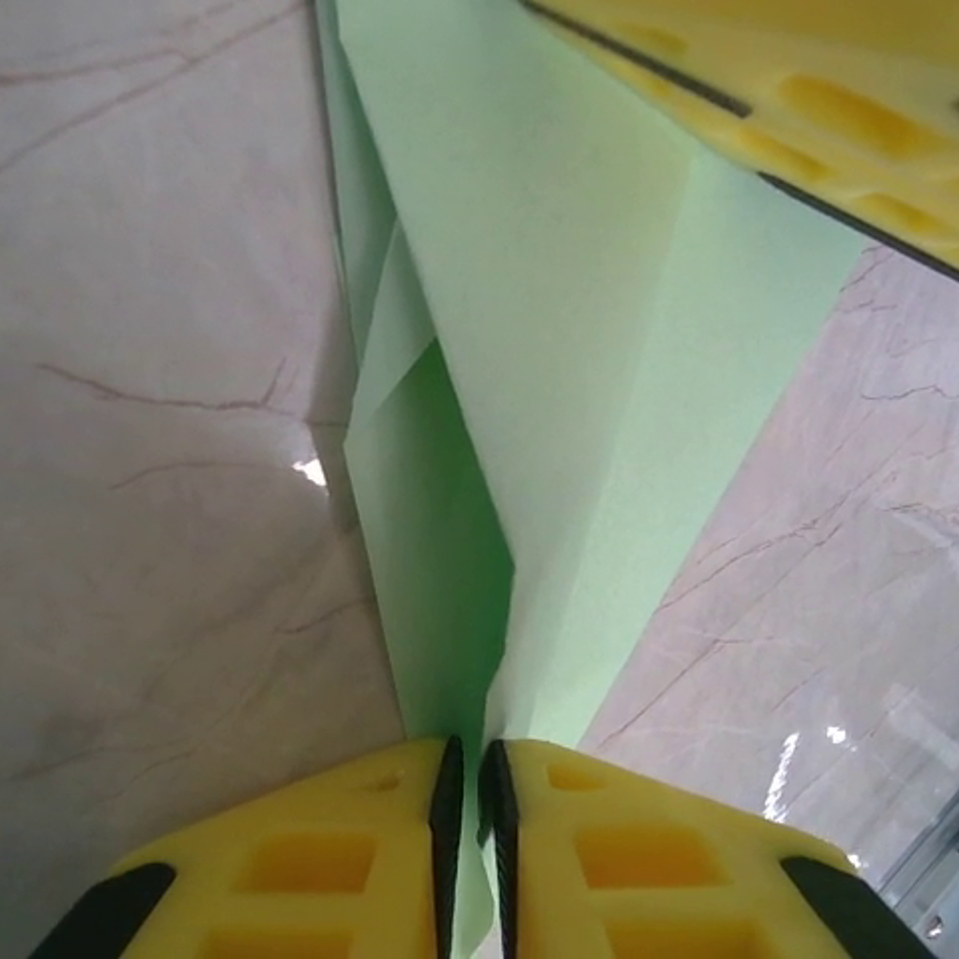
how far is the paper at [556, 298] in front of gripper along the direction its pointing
0.9 centimeters.
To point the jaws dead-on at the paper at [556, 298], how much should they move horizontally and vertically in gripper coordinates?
Right by 0.8 centimeters, up by 5.5 centimeters.
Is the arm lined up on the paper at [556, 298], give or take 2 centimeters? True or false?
False.
